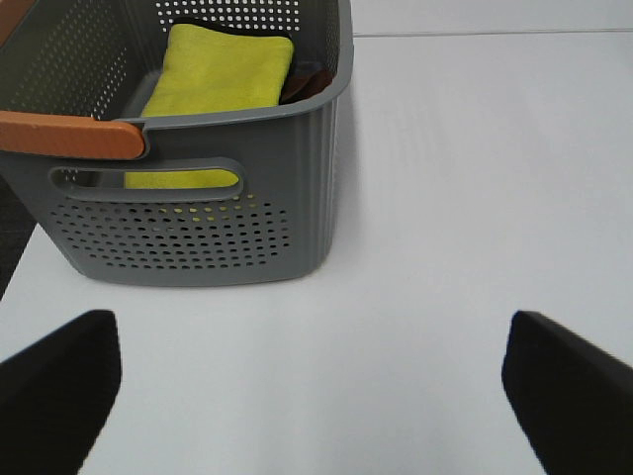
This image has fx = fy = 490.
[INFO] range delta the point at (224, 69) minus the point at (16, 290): 11.0 cm
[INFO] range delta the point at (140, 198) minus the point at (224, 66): -21.9 cm
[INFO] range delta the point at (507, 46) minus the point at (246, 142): 35.2 cm
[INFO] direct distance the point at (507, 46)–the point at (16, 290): 60.0 cm
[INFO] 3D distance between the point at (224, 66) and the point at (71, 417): 47.2 cm
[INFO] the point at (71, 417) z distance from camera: 9.9 cm
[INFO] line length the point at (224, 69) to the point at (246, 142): 28.4 cm
